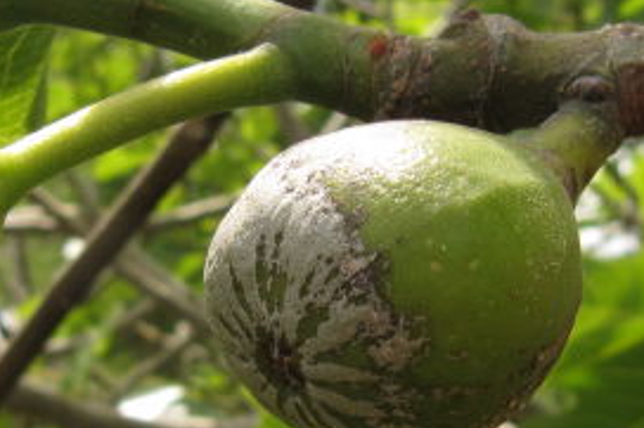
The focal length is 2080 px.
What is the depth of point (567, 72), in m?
0.20
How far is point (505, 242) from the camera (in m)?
0.18
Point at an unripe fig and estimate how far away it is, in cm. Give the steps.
Location: (403, 277)
Endpoints: (233, 367), (616, 135)
Size in the image = √((616 − 233)² + (367 − 135)²) = 448 px
True size ≈ 4.0 cm
Distance = focal length × true size / size in the image = 2080 × 4.0 / 448 = 18.6 cm
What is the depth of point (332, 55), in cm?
20.1
